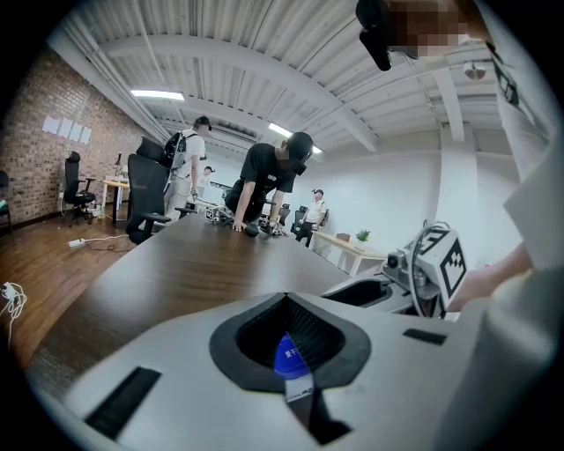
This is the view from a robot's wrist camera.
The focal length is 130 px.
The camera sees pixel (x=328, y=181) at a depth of 328.3 centimeters.
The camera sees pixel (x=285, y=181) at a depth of 100.4 centimeters.
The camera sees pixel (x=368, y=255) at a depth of 140.5 centimeters.
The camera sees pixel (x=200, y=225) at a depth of 63.3 centimeters.
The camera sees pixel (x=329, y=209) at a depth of 315.0 centimeters.
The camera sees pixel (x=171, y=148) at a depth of 107.6 centimeters.
